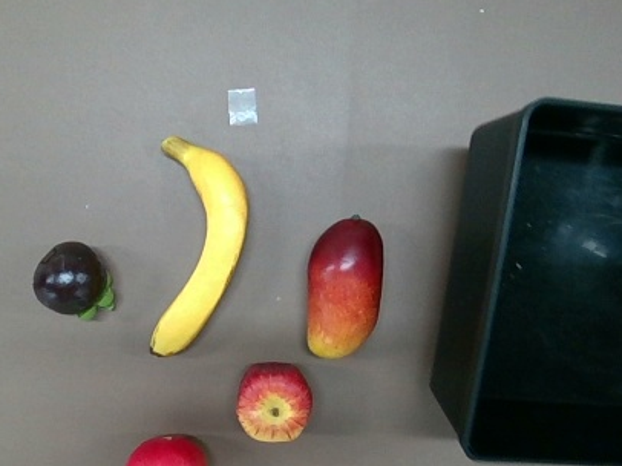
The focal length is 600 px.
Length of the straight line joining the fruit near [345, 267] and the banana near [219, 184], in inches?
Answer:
Approx. 4.9 in.
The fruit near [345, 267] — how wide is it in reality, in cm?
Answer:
Approx. 5.9 cm.
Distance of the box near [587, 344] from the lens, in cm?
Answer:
Approx. 53.9 cm.
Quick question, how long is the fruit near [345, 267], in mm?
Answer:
Approx. 112 mm.
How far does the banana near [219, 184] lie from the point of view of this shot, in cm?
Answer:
Approx. 49.0 cm.
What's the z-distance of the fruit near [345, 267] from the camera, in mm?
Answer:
Approx. 476 mm.
